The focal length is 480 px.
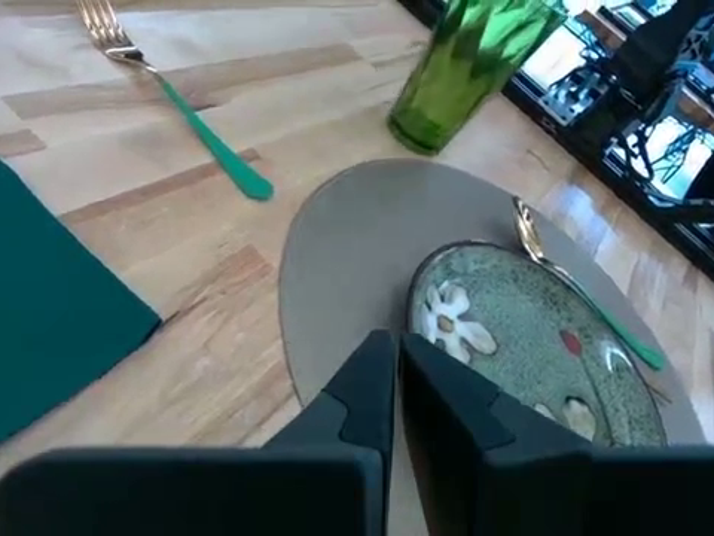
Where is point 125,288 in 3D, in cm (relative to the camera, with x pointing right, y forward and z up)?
(-12.0, 24.8, -1.0)

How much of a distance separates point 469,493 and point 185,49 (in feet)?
1.359

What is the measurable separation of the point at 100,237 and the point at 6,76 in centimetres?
12.8

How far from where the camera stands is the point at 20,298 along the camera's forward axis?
0.726 feet

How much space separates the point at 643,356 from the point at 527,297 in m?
0.150

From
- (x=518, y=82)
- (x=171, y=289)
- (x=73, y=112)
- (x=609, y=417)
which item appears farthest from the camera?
(x=518, y=82)

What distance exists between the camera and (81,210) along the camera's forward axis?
0.263 m

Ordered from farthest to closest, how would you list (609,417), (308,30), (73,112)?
1. (308,30)
2. (609,417)
3. (73,112)

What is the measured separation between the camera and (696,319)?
537 millimetres

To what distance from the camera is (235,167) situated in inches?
13.29

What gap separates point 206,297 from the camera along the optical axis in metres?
0.269

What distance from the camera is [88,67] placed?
0.327 m

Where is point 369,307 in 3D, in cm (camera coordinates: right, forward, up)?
(0.8, 32.1, -2.6)

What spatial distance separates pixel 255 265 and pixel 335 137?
167mm

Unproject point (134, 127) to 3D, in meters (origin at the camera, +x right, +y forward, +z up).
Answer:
(-0.146, 0.316, 0.092)

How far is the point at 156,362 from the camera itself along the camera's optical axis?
0.236m

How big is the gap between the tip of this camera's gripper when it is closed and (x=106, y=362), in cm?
17.2

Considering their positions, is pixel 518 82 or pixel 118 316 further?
pixel 518 82

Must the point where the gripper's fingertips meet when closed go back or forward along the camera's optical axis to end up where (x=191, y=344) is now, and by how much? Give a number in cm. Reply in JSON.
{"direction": "forward", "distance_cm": 14.0}

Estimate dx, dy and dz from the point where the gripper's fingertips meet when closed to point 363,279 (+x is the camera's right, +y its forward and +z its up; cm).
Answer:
(-0.6, 22.5, 1.2)

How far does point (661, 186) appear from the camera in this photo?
26.26 inches

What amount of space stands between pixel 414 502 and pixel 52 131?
0.970 ft

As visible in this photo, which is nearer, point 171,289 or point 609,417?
point 171,289

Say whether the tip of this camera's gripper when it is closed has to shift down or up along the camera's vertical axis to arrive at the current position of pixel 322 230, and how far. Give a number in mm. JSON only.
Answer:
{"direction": "up", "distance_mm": 47}

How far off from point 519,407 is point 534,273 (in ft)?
1.147

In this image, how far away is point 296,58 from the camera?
0.461 meters

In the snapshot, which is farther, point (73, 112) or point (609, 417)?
point (609, 417)
